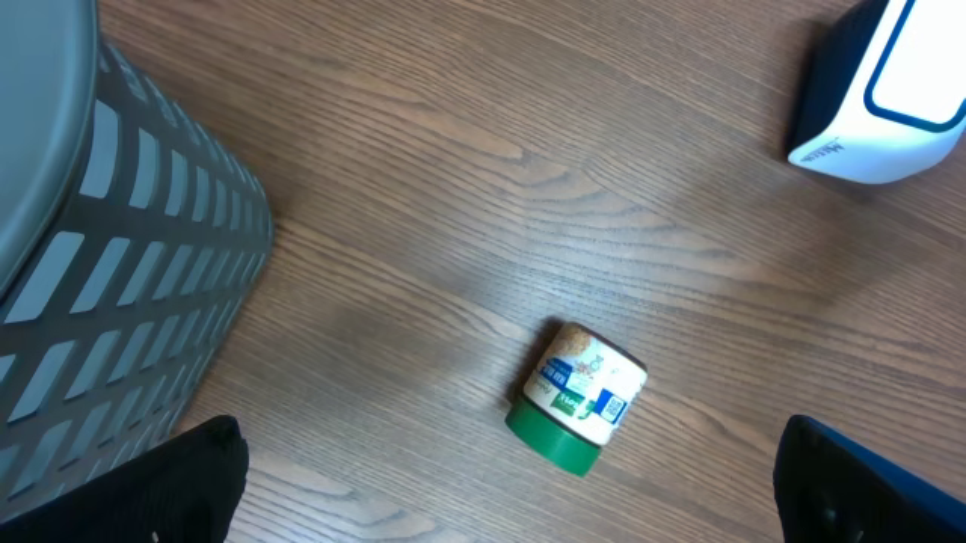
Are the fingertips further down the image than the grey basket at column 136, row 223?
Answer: Yes.
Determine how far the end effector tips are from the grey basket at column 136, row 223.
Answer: The fingertips are 132 mm from the grey basket at column 136, row 223.
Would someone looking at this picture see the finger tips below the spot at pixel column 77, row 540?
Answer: No.
